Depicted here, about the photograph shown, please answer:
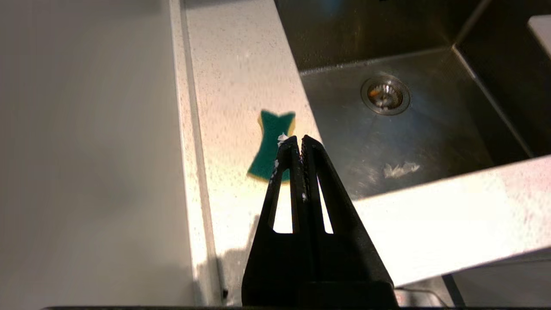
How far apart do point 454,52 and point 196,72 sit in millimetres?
666

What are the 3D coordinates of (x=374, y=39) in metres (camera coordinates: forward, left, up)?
(0.647, -0.225, 0.274)

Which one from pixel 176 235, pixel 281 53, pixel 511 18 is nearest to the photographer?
pixel 176 235

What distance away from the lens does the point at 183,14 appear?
0.455m

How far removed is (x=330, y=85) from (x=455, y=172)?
1.072 feet

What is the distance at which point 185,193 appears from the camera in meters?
0.303

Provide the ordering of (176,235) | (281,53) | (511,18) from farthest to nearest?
(511,18), (281,53), (176,235)

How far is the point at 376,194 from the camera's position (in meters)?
0.558

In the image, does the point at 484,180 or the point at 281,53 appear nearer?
the point at 484,180

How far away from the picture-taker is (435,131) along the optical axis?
0.627 metres

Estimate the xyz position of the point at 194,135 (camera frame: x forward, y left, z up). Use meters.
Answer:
(0.346, 0.101, 0.029)

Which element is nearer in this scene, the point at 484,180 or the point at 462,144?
the point at 484,180

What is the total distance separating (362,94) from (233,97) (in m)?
0.372

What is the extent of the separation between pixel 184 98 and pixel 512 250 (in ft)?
1.401

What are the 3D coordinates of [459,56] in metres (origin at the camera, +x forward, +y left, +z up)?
(0.716, -0.468, 0.262)

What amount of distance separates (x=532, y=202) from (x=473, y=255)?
11.0 cm

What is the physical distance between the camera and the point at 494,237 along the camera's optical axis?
0.326m

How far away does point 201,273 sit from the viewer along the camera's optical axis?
0.273 metres

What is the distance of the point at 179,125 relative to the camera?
1.091 feet

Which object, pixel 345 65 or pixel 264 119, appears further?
pixel 345 65

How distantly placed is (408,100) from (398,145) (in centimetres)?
12.9

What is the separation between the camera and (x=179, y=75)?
14.46 inches

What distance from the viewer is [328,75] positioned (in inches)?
26.84
